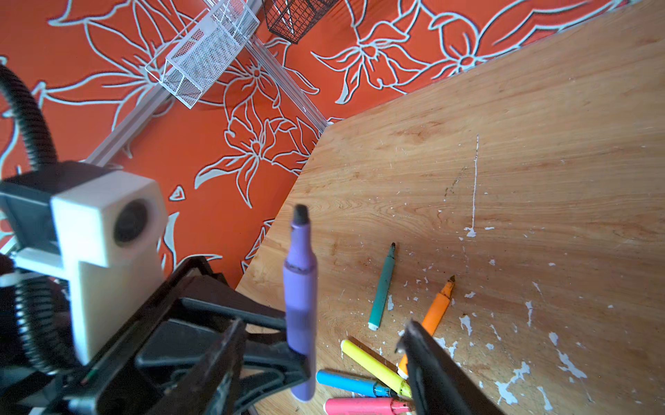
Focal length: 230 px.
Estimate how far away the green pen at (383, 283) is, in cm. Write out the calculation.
Physical span ≈ 12.3 cm
Edge pixels: (372, 329), (394, 243)
Apparent span = √((394 - 372)² + (329 - 243)²) = 89 px
Distance from the camera = focal length · physical span / apparent span = 230 · 12.3 / 89 = 31.8 cm
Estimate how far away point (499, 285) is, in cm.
25.6
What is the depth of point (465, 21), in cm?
46.2
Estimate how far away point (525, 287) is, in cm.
24.0
